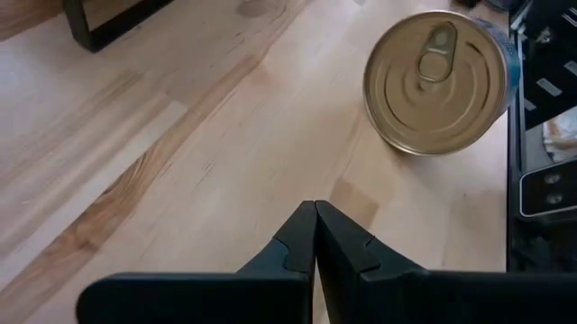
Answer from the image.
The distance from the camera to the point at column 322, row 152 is 182 millimeters.
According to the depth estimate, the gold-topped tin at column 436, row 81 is 169 millimeters from the camera.
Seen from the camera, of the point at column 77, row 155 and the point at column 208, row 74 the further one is the point at column 208, row 74.
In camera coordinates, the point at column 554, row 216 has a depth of 189 millimeters.
